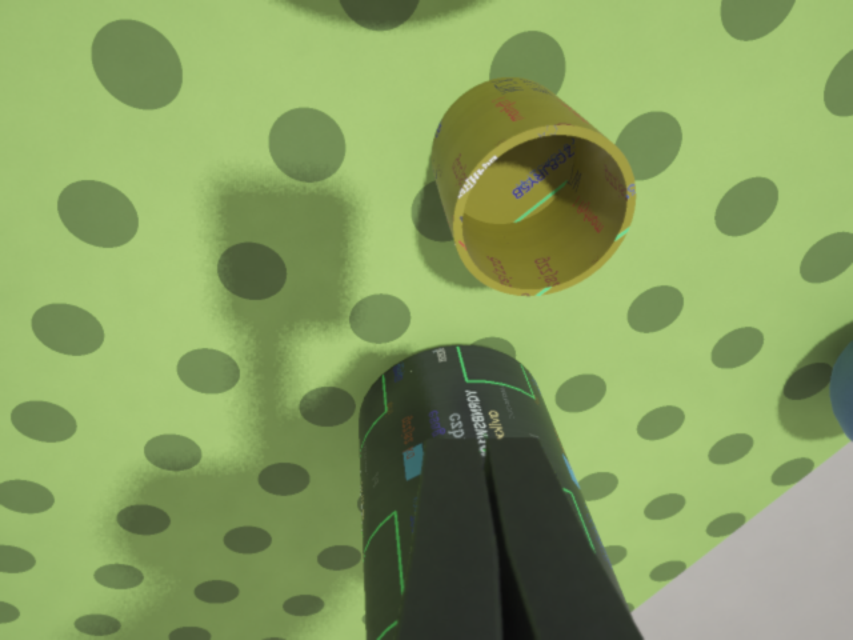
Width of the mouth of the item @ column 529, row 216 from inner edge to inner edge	36 millimetres
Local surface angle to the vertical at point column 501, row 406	0°
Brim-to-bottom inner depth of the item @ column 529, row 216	33 millimetres
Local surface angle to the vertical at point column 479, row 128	0°
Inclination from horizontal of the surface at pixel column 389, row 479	90°
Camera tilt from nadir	37°
